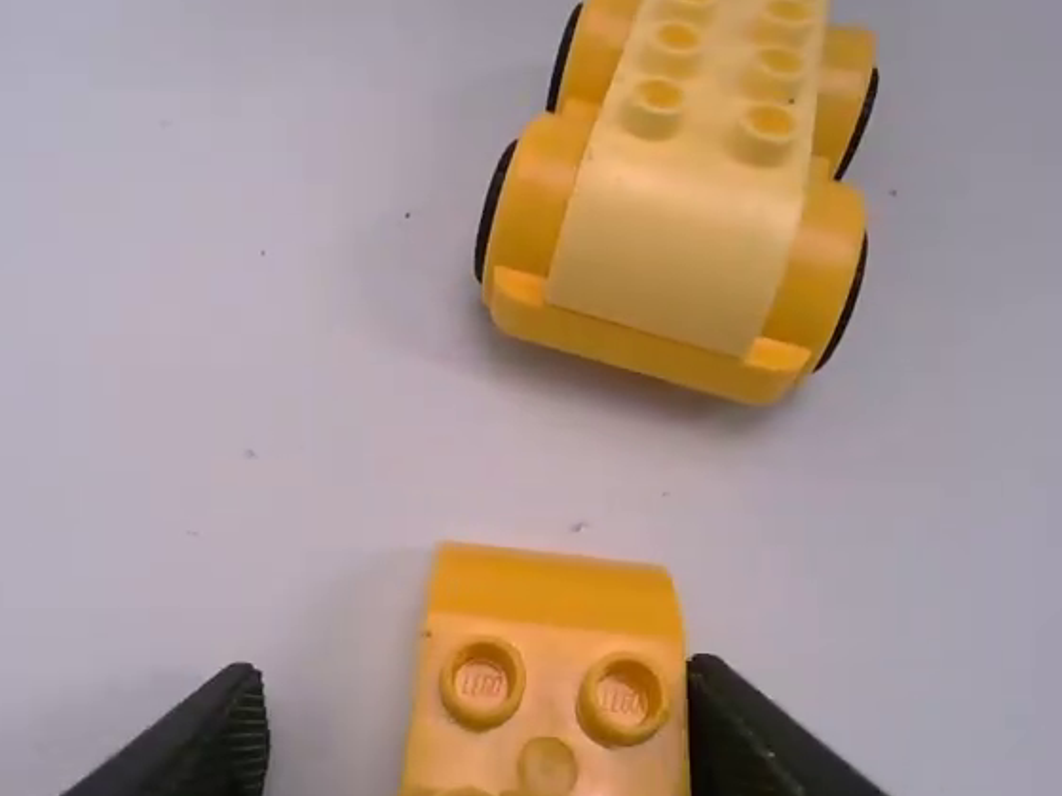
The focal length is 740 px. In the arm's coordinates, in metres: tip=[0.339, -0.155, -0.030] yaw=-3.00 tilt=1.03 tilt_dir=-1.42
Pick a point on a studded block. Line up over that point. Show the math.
Studded block: at (549, 713)
Going straight down, the gripper lands at: (474, 701)
Gap right in the image ≈ 0.008 m
Gap up in the image ≈ -0.004 m
Image right, in the arm's axes = (cos(yaw), sin(yaw)) = (cos(-3.00), sin(-3.00)) = (-0.990, -0.141)
Image up, in the arm's axes = (-sin(yaw), cos(yaw)) = (0.141, -0.990)
Move = gap right · image right + gap up · image up = 0.008 · (-0.990, -0.141) + (-0.004) · (0.141, -0.990) = (-0.008, 0.003) m
Goal = tip + move = (0.339, -0.155) + (-0.008, 0.003) = (0.331, -0.152) m
Length of the move = √((-0.008)² + 0.003²) = 0.009 m
Lined up to begin with (within 0.02 m)? 0.009 < 0.02, so yes
